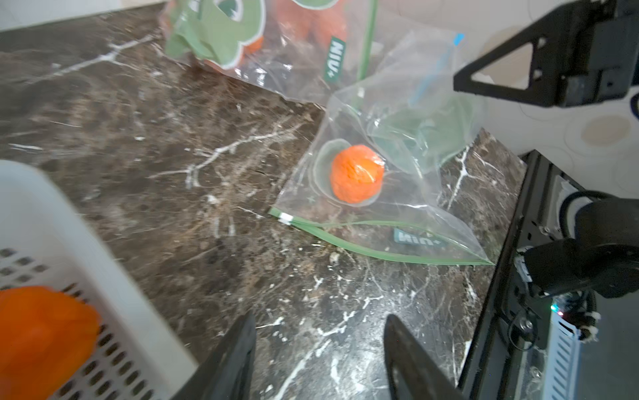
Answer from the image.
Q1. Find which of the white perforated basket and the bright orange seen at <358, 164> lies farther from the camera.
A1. The bright orange

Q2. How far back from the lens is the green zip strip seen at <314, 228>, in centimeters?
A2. 28.7 cm

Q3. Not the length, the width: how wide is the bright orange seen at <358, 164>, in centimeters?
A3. 6.5 cm

